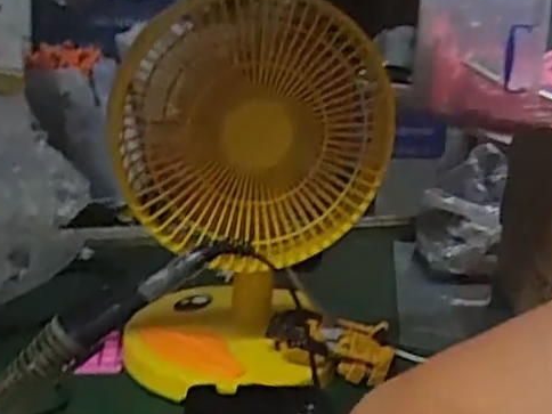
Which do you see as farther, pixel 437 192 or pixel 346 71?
pixel 437 192

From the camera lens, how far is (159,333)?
25.29 inches

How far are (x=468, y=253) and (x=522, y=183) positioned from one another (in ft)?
0.363

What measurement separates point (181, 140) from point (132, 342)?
0.182 m

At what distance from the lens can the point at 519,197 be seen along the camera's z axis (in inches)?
34.63

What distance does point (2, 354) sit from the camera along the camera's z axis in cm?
69.2

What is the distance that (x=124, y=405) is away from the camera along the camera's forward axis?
0.605 metres

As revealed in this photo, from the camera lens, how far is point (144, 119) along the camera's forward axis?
632 millimetres

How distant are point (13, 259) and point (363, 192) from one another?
40.8 cm

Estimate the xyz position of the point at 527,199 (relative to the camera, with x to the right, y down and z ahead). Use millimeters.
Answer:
(304, -10, 881)

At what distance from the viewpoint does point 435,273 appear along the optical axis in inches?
34.94

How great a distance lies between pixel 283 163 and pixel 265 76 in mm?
118

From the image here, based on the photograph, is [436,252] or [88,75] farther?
[88,75]

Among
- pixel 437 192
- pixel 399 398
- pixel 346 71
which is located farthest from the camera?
pixel 437 192

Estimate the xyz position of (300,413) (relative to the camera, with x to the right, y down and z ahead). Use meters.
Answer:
(0.019, 0.163, 0.582)

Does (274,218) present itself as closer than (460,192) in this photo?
Yes

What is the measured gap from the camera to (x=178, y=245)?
56.0cm

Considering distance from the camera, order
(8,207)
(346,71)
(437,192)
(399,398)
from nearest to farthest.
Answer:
1. (399,398)
2. (346,71)
3. (8,207)
4. (437,192)

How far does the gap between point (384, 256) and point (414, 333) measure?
0.296 metres

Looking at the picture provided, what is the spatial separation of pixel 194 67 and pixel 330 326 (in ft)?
0.868

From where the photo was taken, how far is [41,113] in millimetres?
1776

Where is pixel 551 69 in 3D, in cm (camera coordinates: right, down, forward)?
(74.9, -37.5, 197.7)

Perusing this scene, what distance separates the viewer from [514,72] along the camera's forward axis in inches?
66.79
